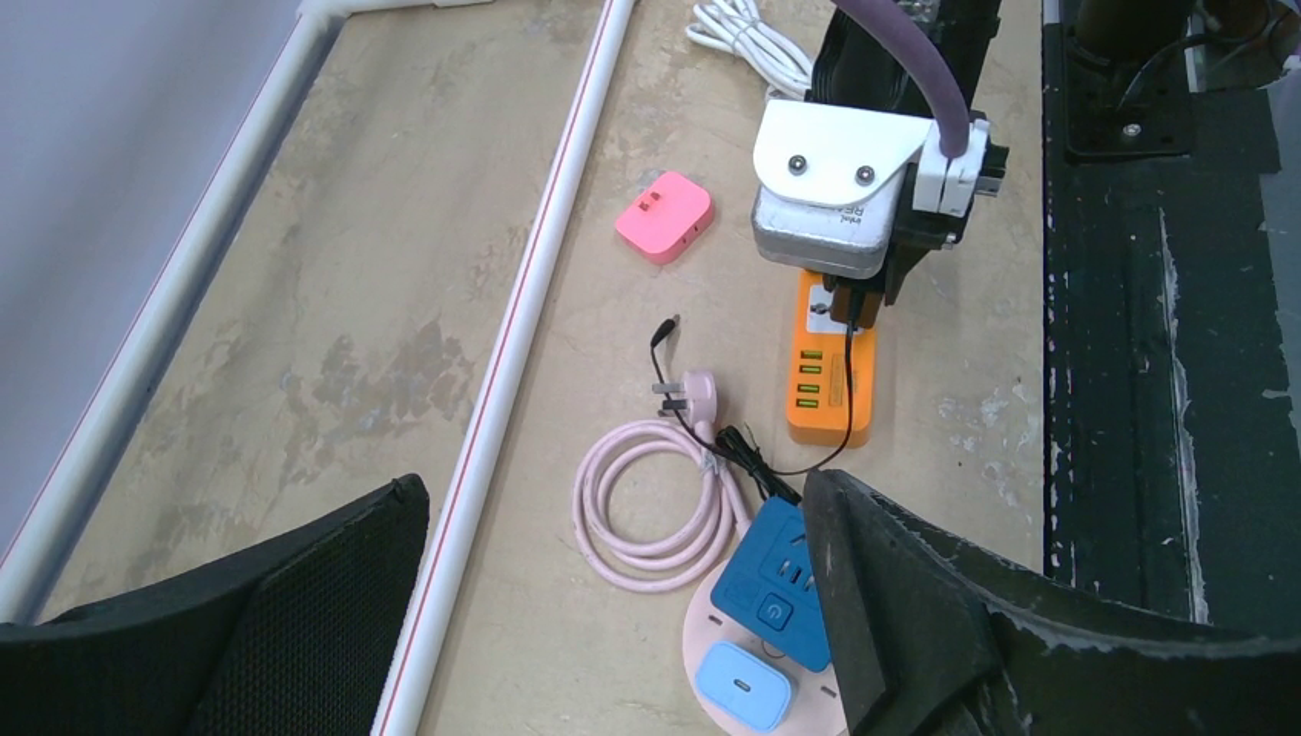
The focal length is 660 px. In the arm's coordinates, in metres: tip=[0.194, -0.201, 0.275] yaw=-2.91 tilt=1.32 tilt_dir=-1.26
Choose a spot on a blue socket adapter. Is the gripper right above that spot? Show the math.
Blue socket adapter: pixel (766, 594)
Spot straight below the gripper: (754, 591)
Offset right in the picture ≈ 0.006 m
Offset up in the picture ≈ -0.002 m
Picture right, in the arm's axes = (cos(yaw), sin(yaw)) = (cos(-2.91), sin(-2.91)) = (-0.973, -0.230)
Picture up, in the arm's axes = (-sin(yaw), cos(yaw)) = (0.230, -0.973)
Move = offset right · picture right + offset up · picture up = 0.006 · (-0.973, -0.230) + (-0.002) · (0.230, -0.973) = (-0.006, 0.001) m
Target = tip + move = (0.194, -0.201) + (-0.006, 0.001) = (0.188, -0.200) m
Length of the move = √((-0.006)² + 0.001²) = 0.006 m
Lined up (within 0.02 m)? 0.006 < 0.02, so yes
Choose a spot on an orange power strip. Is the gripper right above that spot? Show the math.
Orange power strip: pixel (815, 390)
Spot straight below the gripper: (754, 591)
Offset right in the picture ≈ 0.035 m
Offset up in the picture ≈ 0.120 m
Picture right, in the arm's axes = (cos(yaw), sin(yaw)) = (cos(-2.91), sin(-2.91)) = (-0.973, -0.230)
Picture up, in the arm's axes = (-sin(yaw), cos(yaw)) = (0.230, -0.973)
Move = offset right · picture right + offset up · picture up = 0.035 · (-0.973, -0.230) + 0.120 · (0.230, -0.973) = (-0.006, -0.125) m
Target = tip + move = (0.194, -0.201) + (-0.006, -0.125) = (0.188, -0.326) m
Length of the move = √((-0.006)² + (-0.125)²) = 0.125 m
Lined up (within 0.02 m)? 0.125 ≥ 0.02, so no
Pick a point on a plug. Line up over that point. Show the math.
Plug: pixel (666, 218)
Spot straight below the gripper: (754, 591)
Offset right in the picture ≈ -0.058 m
Offset up in the picture ≈ 0.275 m
Picture right, in the arm's axes = (cos(yaw), sin(yaw)) = (cos(-2.91), sin(-2.91)) = (-0.973, -0.230)
Picture up, in the arm's axes = (-sin(yaw), cos(yaw)) = (0.230, -0.973)
Move = offset right · picture right + offset up · picture up = -0.058 · (-0.973, -0.230) + 0.275 · (0.230, -0.973) = (0.120, -0.254) m
Target = tip + move = (0.194, -0.201) + (0.120, -0.254) = (0.314, -0.455) m
Length of the move = √(0.120² + (-0.254)²) = 0.281 m
Lined up before moving (within 0.02 m)? 0.281 ≥ 0.02, so no
